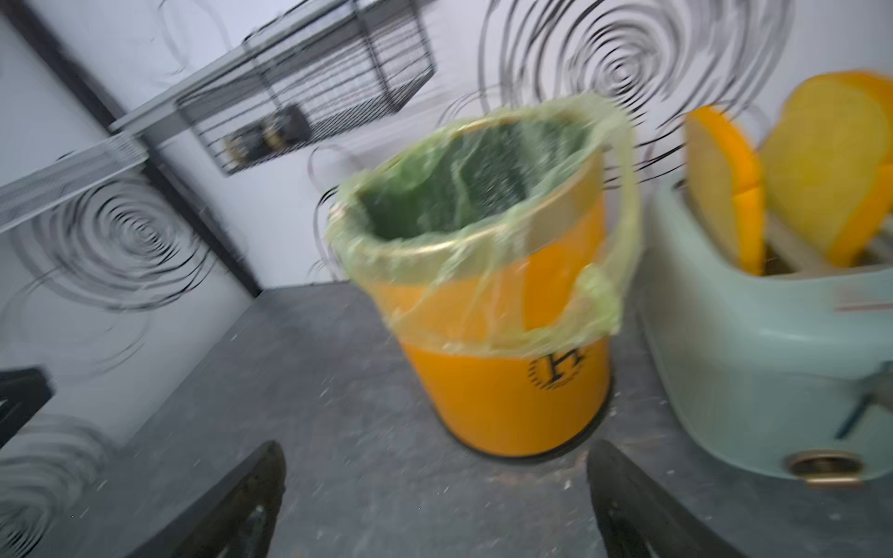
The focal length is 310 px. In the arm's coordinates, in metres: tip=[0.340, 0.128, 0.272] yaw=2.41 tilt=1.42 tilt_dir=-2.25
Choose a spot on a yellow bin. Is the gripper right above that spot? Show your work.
Yellow bin: pixel (516, 396)
Where the gripper would land: below the picture
Offset right in the picture ≈ 0.015 m
Offset up in the picture ≈ 0.113 m
Picture right, in the arm's axes = (cos(yaw), sin(yaw)) = (cos(2.41), sin(2.41)) = (-0.744, 0.668)
Picture up, in the arm's axes = (-sin(yaw), cos(yaw)) = (-0.668, -0.744)
Move = offset right × picture right + offset up × picture up = 0.015 × (-0.744, 0.668) + 0.113 × (-0.668, -0.744) = (-0.087, -0.074) m
Goal = tip + move = (0.340, 0.128) + (-0.087, -0.074) = (0.253, 0.054) m
Length of the move = √((-0.087)² + (-0.074)²) = 0.114 m
Lined up (within 0.02 m)? 0.114 ≥ 0.02, so no
